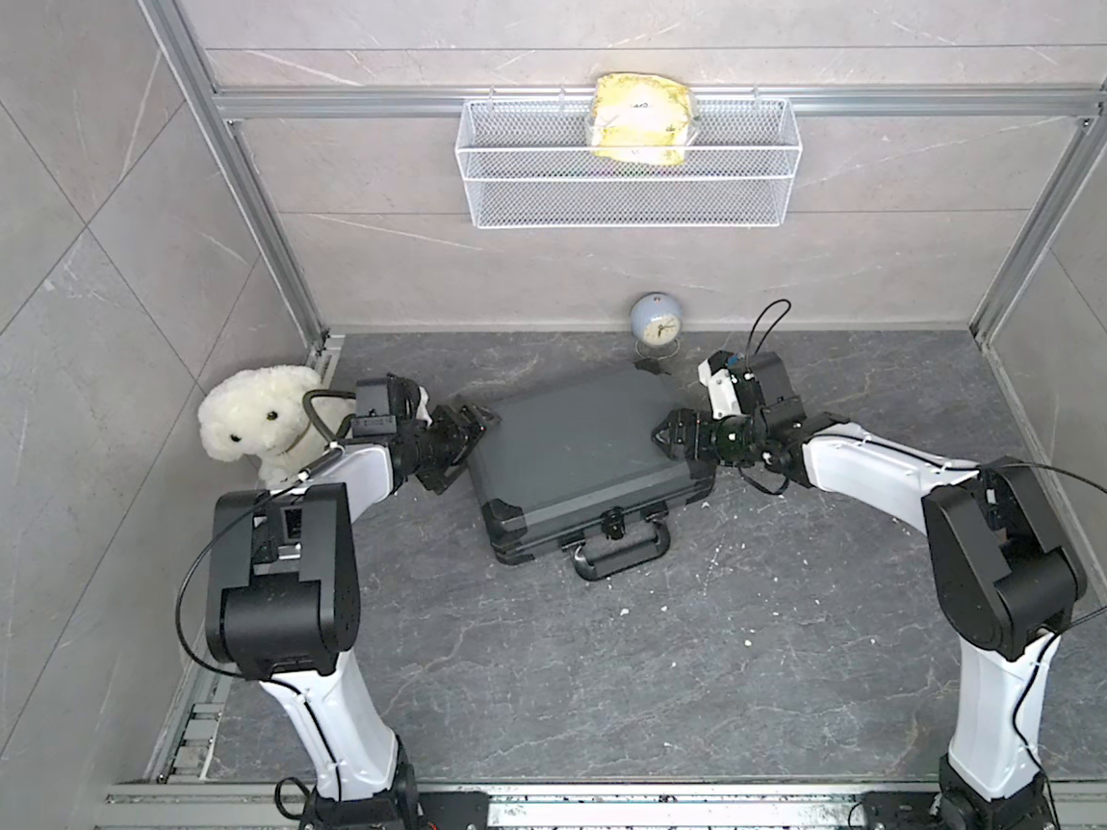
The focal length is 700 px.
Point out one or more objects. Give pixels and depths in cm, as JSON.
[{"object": "yellow packet in basket", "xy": [639, 119], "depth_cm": 87.7}, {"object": "white wire mesh basket", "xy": [513, 168], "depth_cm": 90.6}]
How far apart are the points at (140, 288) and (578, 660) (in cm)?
68.7
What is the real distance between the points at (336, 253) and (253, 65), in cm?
30.4
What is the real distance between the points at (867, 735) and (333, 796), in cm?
58.1
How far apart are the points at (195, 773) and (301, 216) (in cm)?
76.8
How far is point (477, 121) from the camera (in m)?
0.935
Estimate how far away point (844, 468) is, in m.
0.662
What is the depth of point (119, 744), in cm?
79.6
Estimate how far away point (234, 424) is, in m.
0.888
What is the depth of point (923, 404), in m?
1.131
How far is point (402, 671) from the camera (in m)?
0.866
